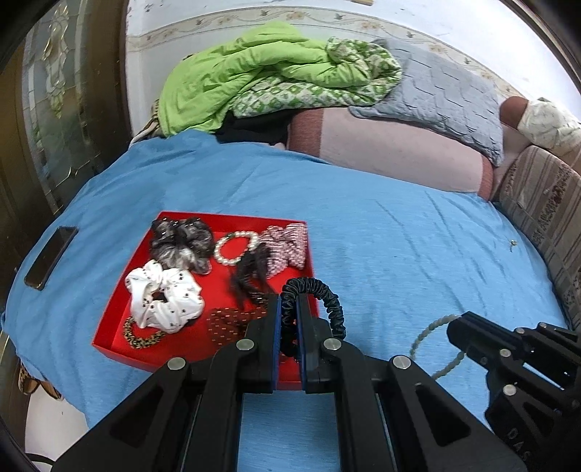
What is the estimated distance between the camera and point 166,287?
0.206m

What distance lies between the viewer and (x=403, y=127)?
1.869ft

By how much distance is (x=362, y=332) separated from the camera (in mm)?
238

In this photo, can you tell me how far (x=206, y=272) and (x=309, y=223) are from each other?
7.91 inches

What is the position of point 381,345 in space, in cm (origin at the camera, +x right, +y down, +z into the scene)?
(10.9, 12.0, 22.5)

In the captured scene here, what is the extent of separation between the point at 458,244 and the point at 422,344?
0.291m

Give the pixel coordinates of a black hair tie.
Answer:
(320, 301)

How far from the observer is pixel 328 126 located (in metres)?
0.594

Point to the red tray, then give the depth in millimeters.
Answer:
[109,337], 169 millimeters

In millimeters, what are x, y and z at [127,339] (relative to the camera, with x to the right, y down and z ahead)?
(-174, 104, 176)

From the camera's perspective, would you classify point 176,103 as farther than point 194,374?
Yes

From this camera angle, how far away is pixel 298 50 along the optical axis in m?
0.501

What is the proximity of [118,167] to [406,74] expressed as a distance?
36.53 inches

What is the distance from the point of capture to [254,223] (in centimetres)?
33.4

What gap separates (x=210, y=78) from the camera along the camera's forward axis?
536 millimetres

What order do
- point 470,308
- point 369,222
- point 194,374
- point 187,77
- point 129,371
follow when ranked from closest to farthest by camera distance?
point 194,374 → point 129,371 → point 470,308 → point 369,222 → point 187,77

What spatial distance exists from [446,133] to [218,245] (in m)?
0.786

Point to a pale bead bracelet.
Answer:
[431,341]

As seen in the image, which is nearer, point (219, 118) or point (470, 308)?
point (470, 308)

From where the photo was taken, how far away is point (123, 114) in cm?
73.2
